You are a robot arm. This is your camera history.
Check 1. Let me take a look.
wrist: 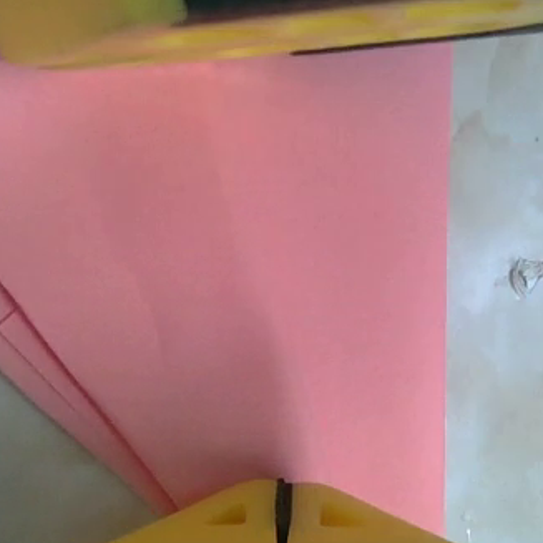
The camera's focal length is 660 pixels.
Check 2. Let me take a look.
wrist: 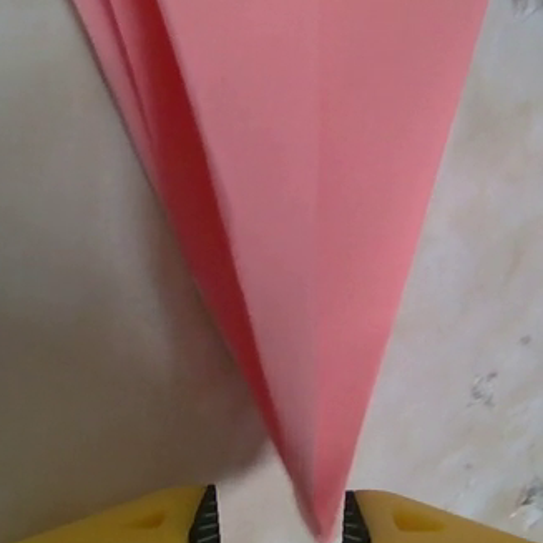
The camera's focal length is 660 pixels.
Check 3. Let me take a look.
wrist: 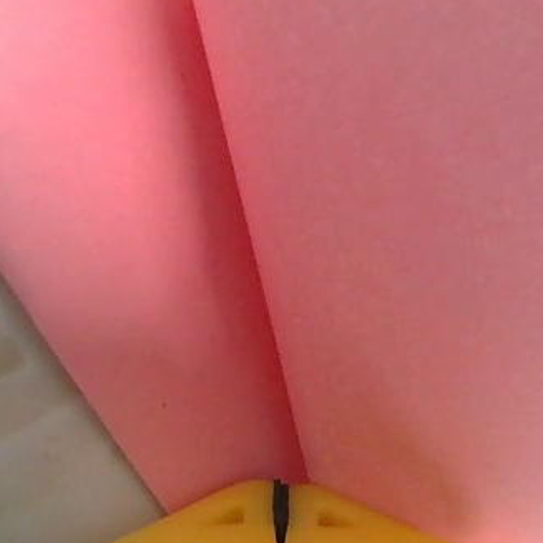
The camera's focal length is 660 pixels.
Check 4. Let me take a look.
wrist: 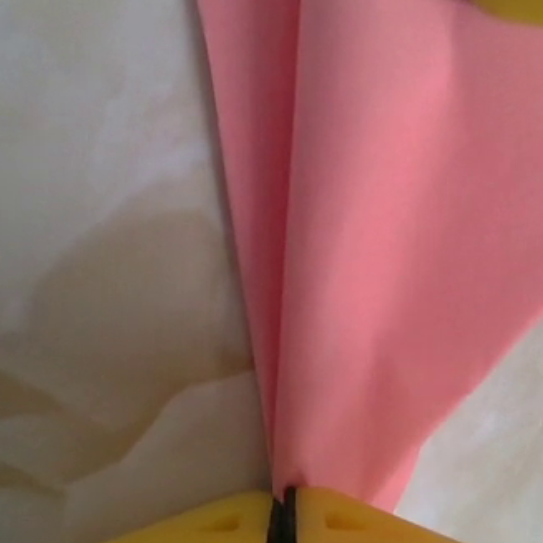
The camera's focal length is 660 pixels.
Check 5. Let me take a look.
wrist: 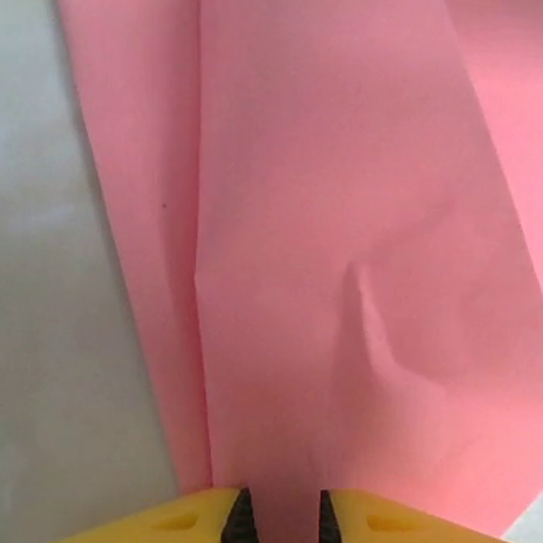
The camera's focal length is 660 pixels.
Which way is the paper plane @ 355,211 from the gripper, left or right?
right
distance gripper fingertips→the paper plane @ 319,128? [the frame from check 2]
0.059 m
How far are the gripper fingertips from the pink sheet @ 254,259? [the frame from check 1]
0.038 m
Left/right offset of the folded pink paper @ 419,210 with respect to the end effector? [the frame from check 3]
right: 0.014 m
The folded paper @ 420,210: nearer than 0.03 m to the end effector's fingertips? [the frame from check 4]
no
